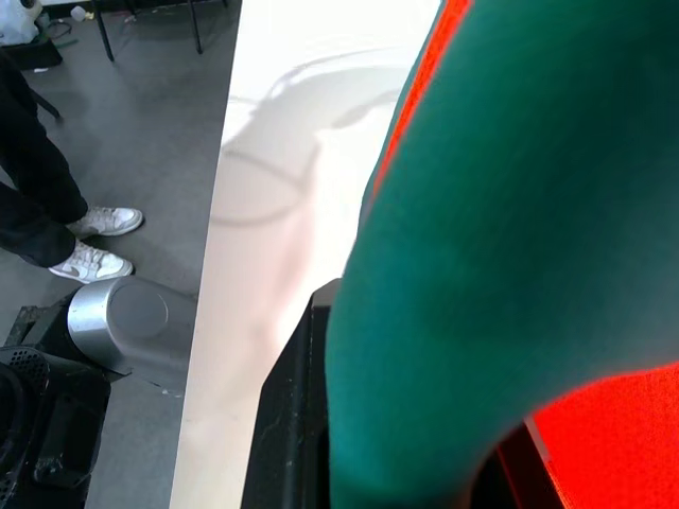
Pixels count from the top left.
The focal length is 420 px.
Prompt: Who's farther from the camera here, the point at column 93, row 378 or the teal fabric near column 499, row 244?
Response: point at column 93, row 378

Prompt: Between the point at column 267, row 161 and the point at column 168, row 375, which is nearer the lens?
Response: point at column 267, row 161

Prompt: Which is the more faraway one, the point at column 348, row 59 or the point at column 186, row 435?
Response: point at column 348, row 59

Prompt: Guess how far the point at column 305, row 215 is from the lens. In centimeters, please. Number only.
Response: 27.7

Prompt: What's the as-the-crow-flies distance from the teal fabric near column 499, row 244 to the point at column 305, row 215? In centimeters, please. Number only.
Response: 22.5

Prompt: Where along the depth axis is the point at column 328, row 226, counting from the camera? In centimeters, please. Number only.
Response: 27.0

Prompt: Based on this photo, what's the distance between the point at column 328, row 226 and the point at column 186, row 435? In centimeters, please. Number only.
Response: 14.3

